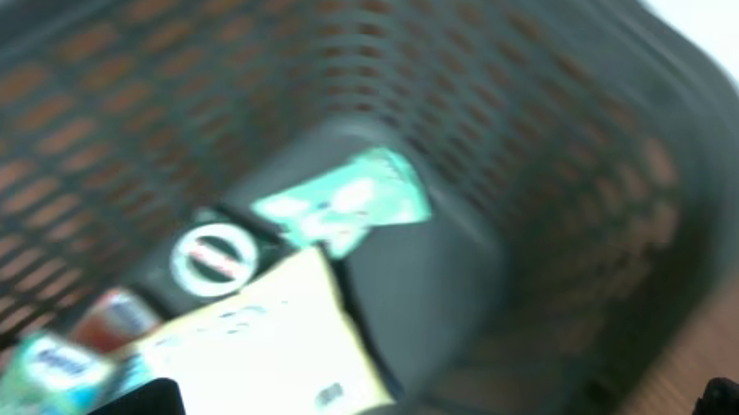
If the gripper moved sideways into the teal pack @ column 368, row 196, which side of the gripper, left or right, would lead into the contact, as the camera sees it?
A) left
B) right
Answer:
A) left
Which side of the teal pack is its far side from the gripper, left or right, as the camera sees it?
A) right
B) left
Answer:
B) left
